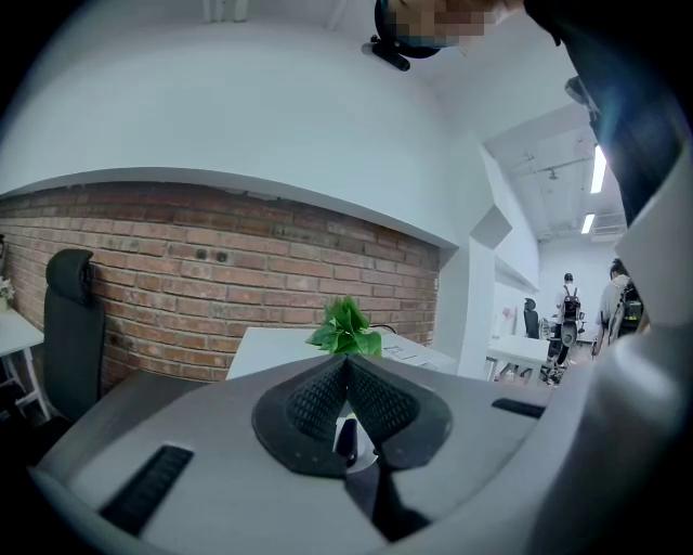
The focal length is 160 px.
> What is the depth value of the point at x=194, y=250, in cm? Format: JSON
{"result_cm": 41.1}
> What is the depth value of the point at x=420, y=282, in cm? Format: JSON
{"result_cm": 84.8}
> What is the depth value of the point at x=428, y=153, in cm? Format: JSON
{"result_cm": 74.0}
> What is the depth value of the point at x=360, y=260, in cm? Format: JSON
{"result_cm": 68.0}
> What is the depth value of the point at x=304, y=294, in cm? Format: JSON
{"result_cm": 57.3}
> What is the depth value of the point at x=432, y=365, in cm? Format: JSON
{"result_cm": 27.6}
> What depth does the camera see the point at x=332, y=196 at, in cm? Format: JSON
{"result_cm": 48.0}
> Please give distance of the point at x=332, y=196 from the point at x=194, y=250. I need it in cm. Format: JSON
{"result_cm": 48.2}
